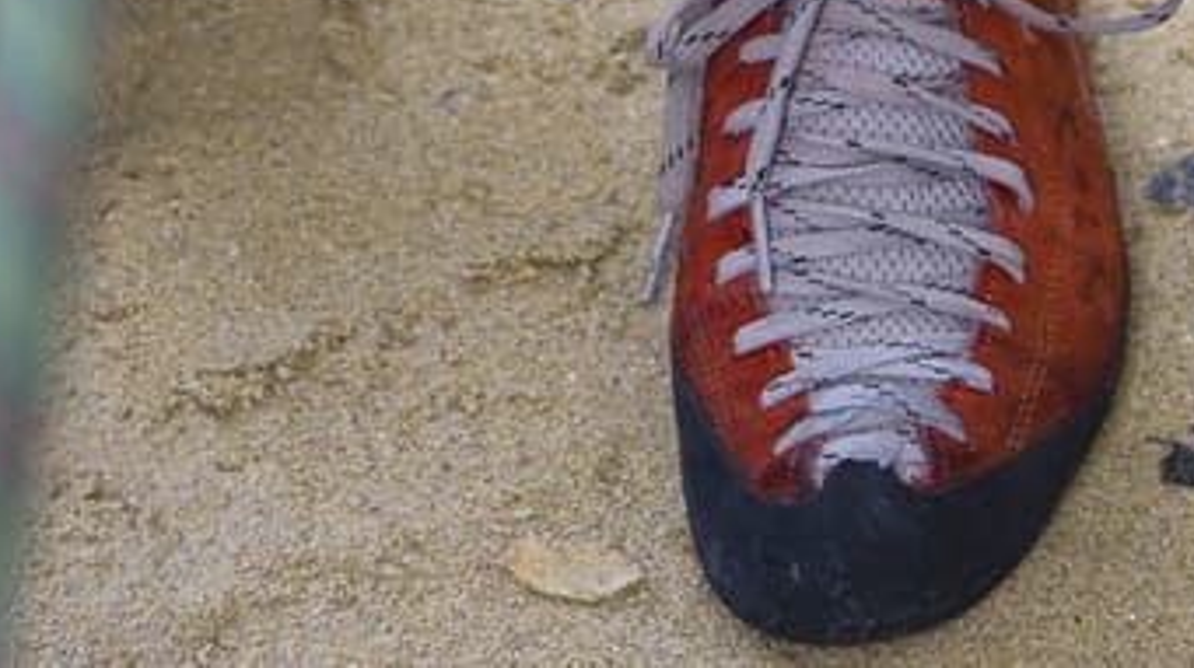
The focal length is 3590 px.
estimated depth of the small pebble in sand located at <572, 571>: 30.6in.
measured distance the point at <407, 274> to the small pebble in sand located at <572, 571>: 3.9in.
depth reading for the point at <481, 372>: 32.3in.
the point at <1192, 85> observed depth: 34.9in.
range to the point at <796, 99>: 31.7in.
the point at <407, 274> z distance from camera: 33.2in.
